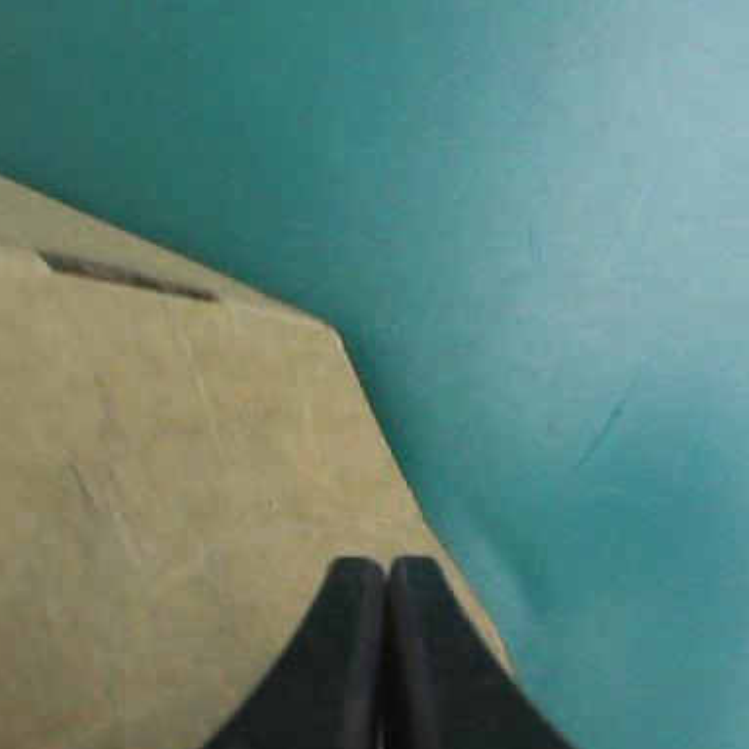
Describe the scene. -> A brown, cardboard-like object with a dark slot near its edge fills the lower left. Around it is a smooth teal-green surface with a few scratches or creases and a pale sheen at the upper right. Two dark gripper fingers, close together, reach in from the bottom.
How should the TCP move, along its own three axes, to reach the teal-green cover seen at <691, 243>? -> right by 8.5 cm, up by 1.2 cm, forward by 15.9 cm
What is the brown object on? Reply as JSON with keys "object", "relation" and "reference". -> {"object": "brown cardboard-like object", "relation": "on", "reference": "teal-green surface"}
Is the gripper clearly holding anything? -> No, nothing clearly held
